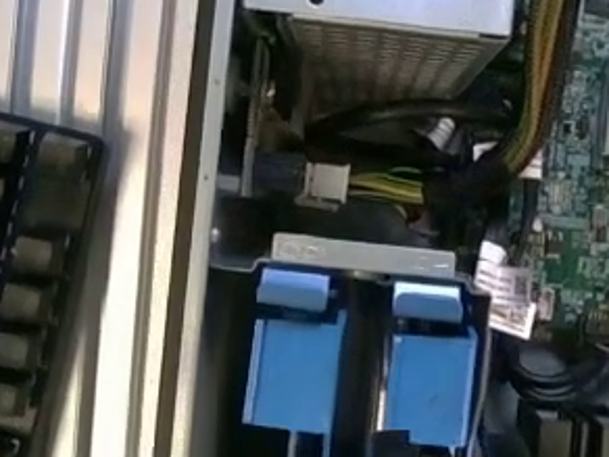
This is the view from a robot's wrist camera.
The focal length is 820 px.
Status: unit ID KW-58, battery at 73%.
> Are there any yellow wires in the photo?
Yes, there are.
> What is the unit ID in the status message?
KW-58
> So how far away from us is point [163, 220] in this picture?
That's 14.4 inches.
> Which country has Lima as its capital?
Peru
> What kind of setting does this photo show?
The inside of an open computer case.
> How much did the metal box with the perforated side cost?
Can't tell from the photo.
